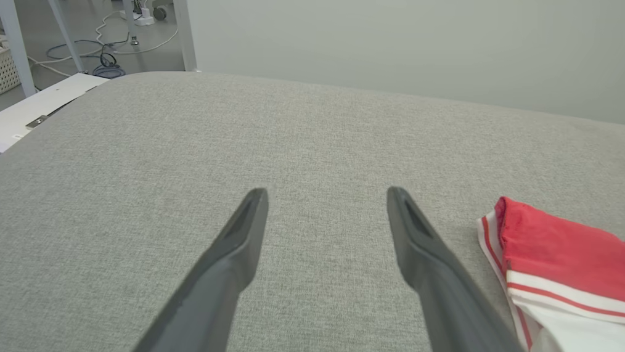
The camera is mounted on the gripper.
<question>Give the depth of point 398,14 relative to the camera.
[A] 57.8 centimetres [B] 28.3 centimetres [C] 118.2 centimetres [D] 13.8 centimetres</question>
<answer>[A]</answer>
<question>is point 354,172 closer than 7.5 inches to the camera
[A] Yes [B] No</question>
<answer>[B]</answer>
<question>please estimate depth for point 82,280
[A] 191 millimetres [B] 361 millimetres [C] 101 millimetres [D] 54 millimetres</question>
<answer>[A]</answer>
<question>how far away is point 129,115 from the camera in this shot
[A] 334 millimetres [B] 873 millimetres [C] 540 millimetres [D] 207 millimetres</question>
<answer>[A]</answer>
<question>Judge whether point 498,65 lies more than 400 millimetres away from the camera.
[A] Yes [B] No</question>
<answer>[A]</answer>
